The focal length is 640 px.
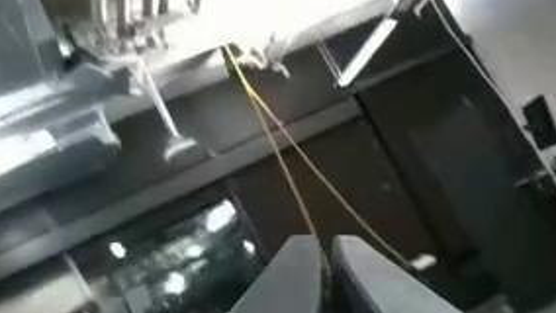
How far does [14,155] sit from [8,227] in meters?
0.776

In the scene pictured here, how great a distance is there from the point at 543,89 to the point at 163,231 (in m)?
3.219

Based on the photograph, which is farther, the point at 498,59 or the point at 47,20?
the point at 498,59

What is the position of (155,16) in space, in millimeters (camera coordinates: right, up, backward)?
(-814, 932, -4245)

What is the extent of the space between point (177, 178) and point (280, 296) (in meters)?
5.006

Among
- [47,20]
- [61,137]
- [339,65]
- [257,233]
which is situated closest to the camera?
[47,20]

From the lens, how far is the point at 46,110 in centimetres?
405.2

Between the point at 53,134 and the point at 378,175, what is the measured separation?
2550 mm

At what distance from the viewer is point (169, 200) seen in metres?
4.951

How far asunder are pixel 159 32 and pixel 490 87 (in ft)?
9.275

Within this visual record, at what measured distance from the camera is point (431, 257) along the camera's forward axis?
4989mm

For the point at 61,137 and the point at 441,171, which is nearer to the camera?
the point at 61,137

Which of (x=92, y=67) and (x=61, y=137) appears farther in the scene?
(x=61, y=137)

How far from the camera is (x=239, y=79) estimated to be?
5357 millimetres

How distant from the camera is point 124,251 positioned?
478.4 cm

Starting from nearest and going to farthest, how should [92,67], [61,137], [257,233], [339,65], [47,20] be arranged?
[47,20] < [92,67] < [61,137] < [257,233] < [339,65]

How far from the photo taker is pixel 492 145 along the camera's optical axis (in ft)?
17.239

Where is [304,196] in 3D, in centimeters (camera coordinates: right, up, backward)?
(21.2, -32.1, -512.2)

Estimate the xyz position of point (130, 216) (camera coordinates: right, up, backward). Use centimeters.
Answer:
(-113.1, -45.6, -487.3)

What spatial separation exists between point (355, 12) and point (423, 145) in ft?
4.088

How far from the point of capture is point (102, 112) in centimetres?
446.2

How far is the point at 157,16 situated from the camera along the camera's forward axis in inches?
167.76

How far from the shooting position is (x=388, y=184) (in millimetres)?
5234
